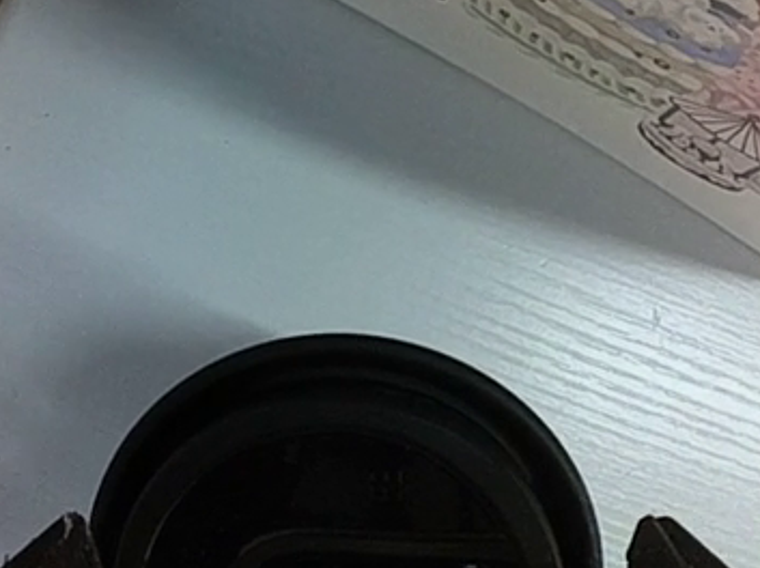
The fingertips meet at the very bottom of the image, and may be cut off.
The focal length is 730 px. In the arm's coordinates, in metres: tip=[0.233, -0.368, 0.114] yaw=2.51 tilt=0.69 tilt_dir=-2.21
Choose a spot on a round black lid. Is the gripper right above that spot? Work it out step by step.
Round black lid: at (345, 534)
Where the gripper would land: (369, 561)
Gap right in the picture: about -0.004 m
Gap up in the picture: about 0.003 m
Picture right, in the arm's axes = (cos(yaw), sin(yaw)) = (cos(2.51), sin(2.51)) = (-0.807, 0.590)
Picture up, in the arm's axes = (-sin(yaw), cos(yaw)) = (-0.590, -0.807)
Move = gap right * picture right + gap up * picture up = -0.004 * (-0.807, 0.590) + 0.003 * (-0.590, -0.807) = (0.001, -0.005) m
New position = tip + move = (0.233, -0.368) + (0.001, -0.005) = (0.234, -0.373) m
Distance to move = sqrt(0.001^2 + (-0.005)^2) = 0.005 m
Lined up (within 0.02 m)? 0.005 < 0.02, so yes
